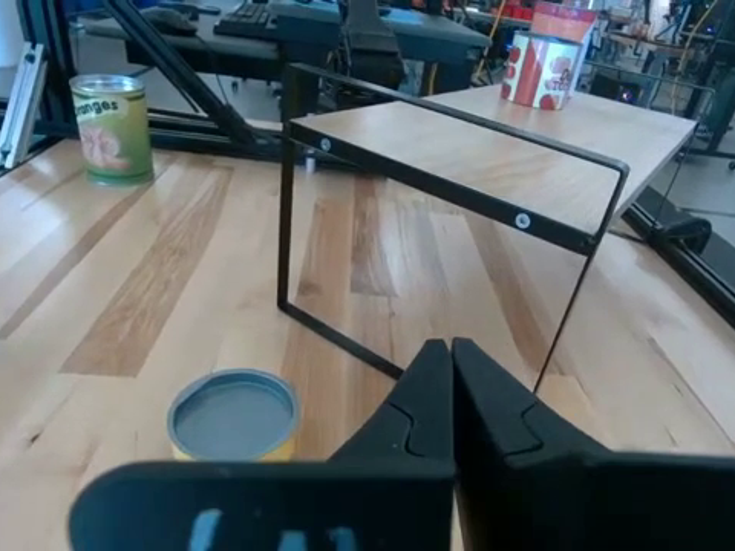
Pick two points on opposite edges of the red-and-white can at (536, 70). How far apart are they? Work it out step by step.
Actual size ≈ 6.0 cm
Edges: (507, 64), (571, 78)
Size in pixels = √((571 - 507)² + (78 - 64)²) = 66 px
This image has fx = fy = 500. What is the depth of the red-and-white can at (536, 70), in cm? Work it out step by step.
Distance = focal length × actual size / size in pixels = 500 × 6.0 / 66 = 45.5 cm
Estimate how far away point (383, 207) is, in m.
0.58
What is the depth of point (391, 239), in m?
0.51
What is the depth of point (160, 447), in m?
0.27
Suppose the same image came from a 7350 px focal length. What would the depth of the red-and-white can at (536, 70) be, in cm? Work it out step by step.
Distance = focal length × actual size / size in pixels = 7350 × 6.0 / 66 = 668.2 cm
